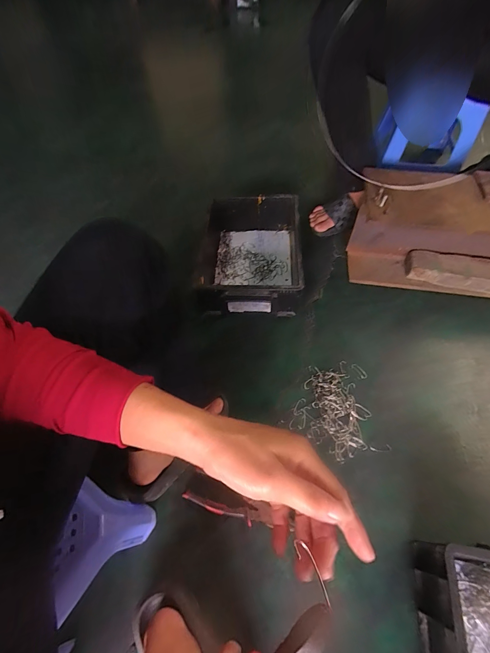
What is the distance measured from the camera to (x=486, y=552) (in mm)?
416

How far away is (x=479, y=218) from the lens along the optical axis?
2.103 feet

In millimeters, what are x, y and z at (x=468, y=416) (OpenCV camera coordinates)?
(462, 185, 615)

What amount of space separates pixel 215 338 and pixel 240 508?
0.343 m

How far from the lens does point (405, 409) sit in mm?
633

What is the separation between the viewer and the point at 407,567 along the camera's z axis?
49.4 centimetres

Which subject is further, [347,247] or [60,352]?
[347,247]

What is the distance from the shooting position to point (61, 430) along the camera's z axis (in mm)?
268

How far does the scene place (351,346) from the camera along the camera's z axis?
0.720 metres

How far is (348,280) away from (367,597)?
0.662 meters

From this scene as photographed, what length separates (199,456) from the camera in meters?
0.216

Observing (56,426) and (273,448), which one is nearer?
(273,448)

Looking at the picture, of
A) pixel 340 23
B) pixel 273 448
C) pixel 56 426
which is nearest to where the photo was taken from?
pixel 273 448

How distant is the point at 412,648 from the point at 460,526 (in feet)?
0.662

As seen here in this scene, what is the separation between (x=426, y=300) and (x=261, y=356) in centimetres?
47.0

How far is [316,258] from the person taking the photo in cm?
86.2

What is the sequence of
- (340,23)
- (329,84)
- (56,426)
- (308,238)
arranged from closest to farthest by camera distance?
(56,426) < (340,23) < (329,84) < (308,238)

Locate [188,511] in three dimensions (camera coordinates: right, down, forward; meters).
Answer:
(-0.103, 0.339, 0.544)

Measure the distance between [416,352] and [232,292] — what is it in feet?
1.516

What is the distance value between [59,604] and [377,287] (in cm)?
86.9

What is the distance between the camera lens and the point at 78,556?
15.58 inches

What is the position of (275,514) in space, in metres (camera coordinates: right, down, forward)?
(0.025, 0.151, 0.240)

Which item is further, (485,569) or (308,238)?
(308,238)
